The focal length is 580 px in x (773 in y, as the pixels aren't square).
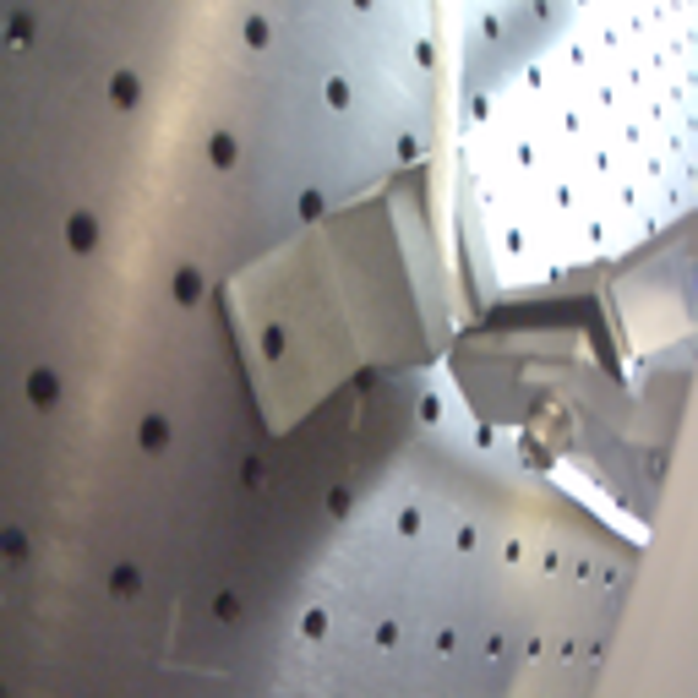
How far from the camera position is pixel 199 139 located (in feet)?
0.388

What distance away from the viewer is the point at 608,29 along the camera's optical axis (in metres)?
0.227

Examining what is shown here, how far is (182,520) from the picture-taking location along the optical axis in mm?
117

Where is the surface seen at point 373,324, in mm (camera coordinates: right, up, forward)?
(4, 5, 131)

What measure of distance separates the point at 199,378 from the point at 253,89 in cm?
5.1

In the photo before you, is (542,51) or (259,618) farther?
(542,51)

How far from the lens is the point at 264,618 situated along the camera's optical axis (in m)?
0.128

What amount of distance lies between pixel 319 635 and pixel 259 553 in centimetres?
2.6

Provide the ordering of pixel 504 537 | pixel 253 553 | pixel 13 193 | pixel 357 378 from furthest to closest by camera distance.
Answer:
pixel 504 537 > pixel 357 378 > pixel 253 553 > pixel 13 193

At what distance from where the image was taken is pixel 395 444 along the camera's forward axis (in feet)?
0.496

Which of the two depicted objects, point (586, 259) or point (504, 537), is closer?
point (504, 537)

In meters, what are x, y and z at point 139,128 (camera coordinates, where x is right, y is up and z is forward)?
(-0.045, 0.035, 0.110)

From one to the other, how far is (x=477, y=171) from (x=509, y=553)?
9.7 cm

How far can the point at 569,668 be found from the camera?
0.679 feet

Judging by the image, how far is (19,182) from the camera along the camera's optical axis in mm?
96

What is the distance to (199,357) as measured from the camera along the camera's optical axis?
0.119m

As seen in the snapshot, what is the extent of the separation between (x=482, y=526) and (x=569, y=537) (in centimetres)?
5.3

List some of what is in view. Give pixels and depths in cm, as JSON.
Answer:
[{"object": "fixture", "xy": [340, 313], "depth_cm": 13.7}]
